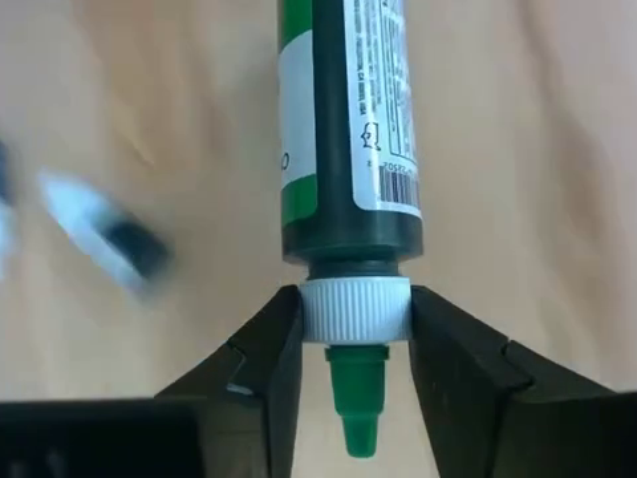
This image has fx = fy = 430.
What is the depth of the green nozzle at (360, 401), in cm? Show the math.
Actual size ≈ 1.1 cm
Edges: (335, 401), (384, 401)
Size in pixels = 384 - 335 = 49 px
Distance from the camera = focal length · actual size / size in pixels = 430 · 1.1 / 49 = 9.7 cm
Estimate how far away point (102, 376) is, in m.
0.15
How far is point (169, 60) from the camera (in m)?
0.15
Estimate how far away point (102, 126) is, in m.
0.15
